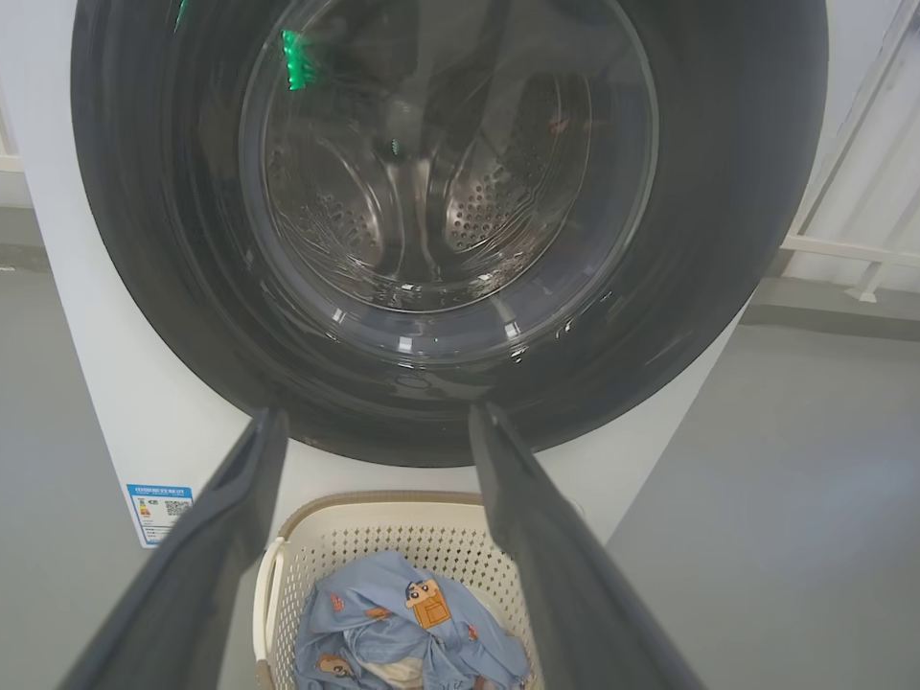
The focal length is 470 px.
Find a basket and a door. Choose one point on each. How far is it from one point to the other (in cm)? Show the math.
Basket: pixel (373, 502), depth ≈ 49.4 cm
Door: pixel (699, 239), depth ≈ 33.1 cm
Offset in the image plane ≈ 34.1 cm
Depth offset = 49.4 - 33.1 = 16.3 cm
Total distance = √(offset in the image plane² + depth offset²) = √(34.1² + 16.3²) = 37.8 cm
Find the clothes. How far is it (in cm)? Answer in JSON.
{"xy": [402, 633], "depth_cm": 43.1}
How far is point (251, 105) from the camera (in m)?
0.310
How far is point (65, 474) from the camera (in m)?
0.620
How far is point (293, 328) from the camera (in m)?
0.378
